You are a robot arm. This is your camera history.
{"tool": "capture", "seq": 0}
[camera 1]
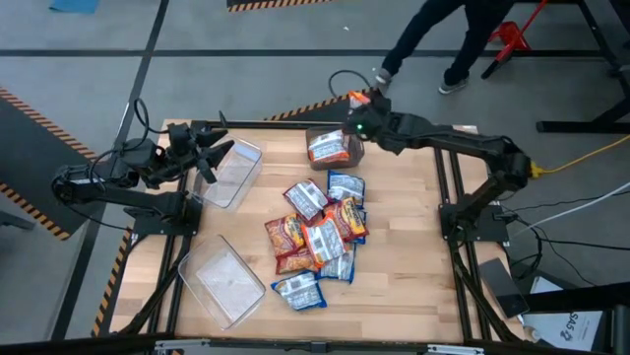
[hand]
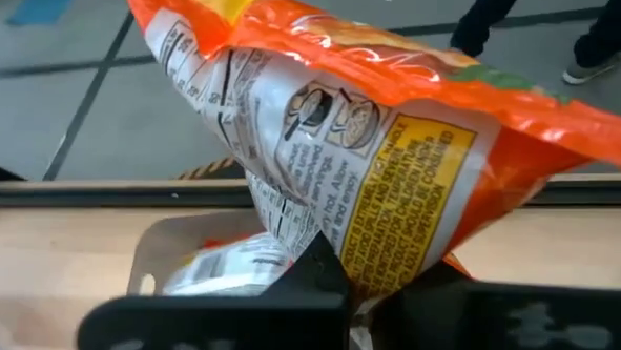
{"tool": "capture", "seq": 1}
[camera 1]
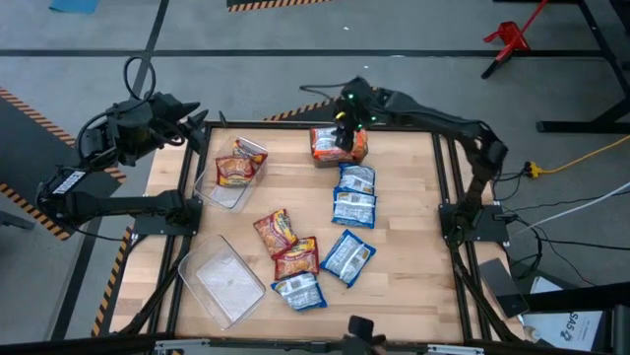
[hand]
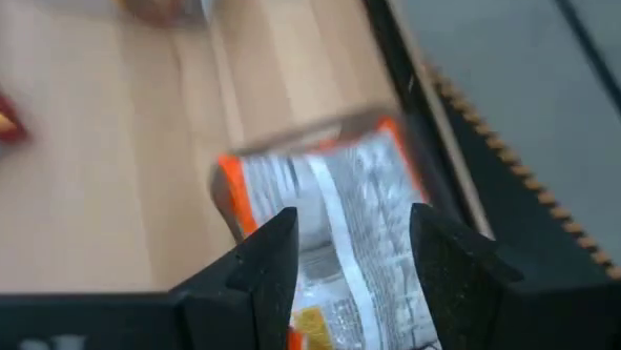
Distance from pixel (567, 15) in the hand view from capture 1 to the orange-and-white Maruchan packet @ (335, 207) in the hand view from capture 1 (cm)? 173.6 cm
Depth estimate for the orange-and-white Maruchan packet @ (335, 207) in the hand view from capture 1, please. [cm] 18.1 cm
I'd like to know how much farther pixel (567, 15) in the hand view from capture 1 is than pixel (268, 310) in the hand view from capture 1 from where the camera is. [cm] 130.4 cm
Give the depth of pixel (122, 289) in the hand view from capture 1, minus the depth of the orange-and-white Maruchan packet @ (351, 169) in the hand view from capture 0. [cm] 19.4 cm
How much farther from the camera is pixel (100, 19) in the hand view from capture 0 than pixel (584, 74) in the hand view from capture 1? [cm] 84.6 cm
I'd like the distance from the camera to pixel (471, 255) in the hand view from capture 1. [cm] 7.0 cm
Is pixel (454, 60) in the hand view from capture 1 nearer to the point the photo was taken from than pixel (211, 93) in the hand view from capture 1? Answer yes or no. No
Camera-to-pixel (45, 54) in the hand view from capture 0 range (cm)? 206.8 cm
